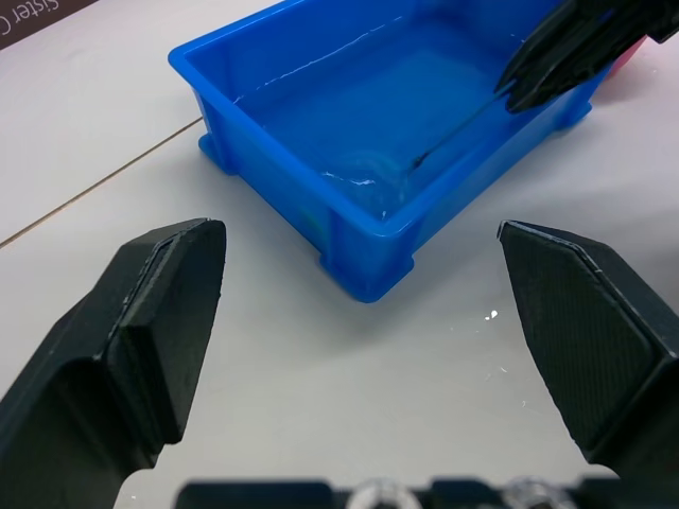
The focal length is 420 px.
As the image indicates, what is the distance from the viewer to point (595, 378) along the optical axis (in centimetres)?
6.6

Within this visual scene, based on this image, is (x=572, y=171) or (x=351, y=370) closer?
(x=351, y=370)

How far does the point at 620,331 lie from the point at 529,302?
0.025 m

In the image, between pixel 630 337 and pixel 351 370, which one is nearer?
pixel 630 337

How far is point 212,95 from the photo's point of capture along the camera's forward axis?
0.225m

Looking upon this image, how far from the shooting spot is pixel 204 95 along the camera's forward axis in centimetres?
22.7

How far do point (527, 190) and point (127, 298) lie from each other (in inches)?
10.67

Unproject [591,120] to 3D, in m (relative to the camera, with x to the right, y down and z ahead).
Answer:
(0.193, -0.103, 0.309)

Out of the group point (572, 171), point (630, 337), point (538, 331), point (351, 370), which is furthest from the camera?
point (572, 171)

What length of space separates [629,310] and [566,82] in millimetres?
183

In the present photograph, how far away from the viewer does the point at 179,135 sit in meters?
0.293

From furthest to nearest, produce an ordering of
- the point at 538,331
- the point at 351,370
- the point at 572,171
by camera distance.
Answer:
1. the point at 572,171
2. the point at 351,370
3. the point at 538,331

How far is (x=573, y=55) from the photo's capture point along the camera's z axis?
190mm

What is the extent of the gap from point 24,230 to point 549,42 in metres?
0.319

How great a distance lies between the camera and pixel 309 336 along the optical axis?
0.732ft

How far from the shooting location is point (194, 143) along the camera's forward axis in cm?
29.0

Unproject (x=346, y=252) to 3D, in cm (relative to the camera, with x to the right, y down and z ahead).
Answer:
(0.4, -0.1, 21.8)

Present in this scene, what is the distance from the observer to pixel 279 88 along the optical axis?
0.303m

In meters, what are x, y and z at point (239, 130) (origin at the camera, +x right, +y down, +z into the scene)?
(-0.053, -0.067, 0.222)

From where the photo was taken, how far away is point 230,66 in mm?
269

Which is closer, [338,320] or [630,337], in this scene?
[630,337]

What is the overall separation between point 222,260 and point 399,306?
15.3 cm

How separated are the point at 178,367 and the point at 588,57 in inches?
8.63
